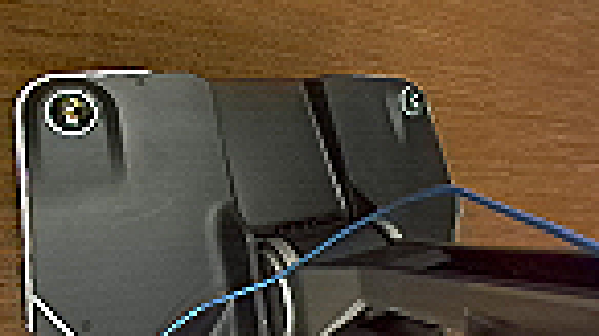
**What's the distance to point column 133, row 112 from the camera position, in centimeters? Tell me briefly.**
About 45.3 centimetres from the camera.

**Say the depth of point column 88, row 22. Give it in centimeters. Tell me briefly.**
Point column 88, row 22 sits about 68.4 centimetres away.

**Answer this for the image: point column 63, row 34 closer to the camera than point column 63, row 161? Answer yes or no.**
no

